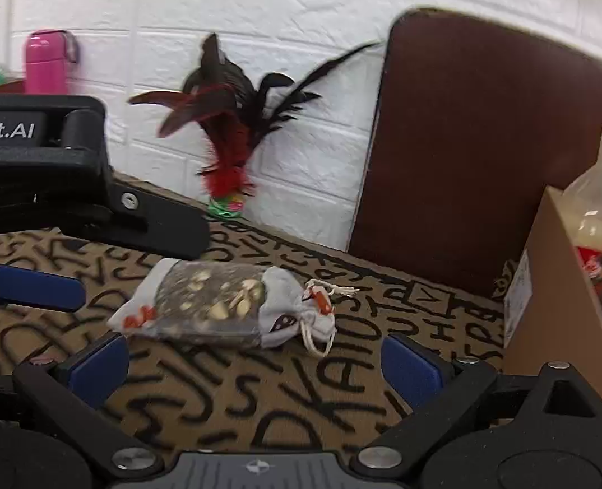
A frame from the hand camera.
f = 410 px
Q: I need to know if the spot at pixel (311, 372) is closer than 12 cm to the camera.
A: no
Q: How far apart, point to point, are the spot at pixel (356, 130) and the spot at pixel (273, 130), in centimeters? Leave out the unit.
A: 9.1
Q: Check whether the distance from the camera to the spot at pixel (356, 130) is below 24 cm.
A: no
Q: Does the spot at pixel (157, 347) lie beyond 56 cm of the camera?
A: no
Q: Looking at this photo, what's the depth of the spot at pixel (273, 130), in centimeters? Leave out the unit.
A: 43.9
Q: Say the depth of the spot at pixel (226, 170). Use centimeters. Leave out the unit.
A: 44.3
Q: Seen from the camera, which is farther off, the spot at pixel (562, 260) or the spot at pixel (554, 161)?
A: spot at pixel (554, 161)
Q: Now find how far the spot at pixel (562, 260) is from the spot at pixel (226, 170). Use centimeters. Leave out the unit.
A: 34.0
